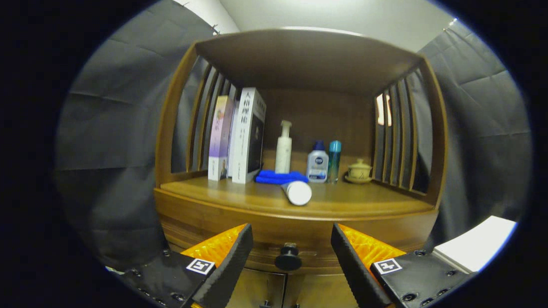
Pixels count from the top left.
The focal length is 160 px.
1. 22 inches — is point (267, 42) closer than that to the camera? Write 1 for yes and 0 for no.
1
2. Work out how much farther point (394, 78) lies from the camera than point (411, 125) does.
1.9 inches
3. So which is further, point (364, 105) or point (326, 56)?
point (364, 105)
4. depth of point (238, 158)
15.5 inches
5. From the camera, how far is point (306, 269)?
7.7 inches
